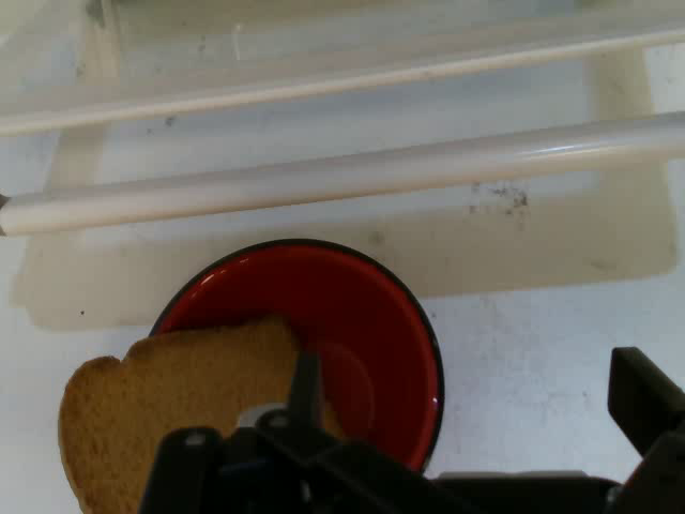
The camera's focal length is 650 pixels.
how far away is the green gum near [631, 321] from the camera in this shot Not visible.
At which pixel can you see a bowl, and how far away, in cm? [364, 321], 36.8 cm
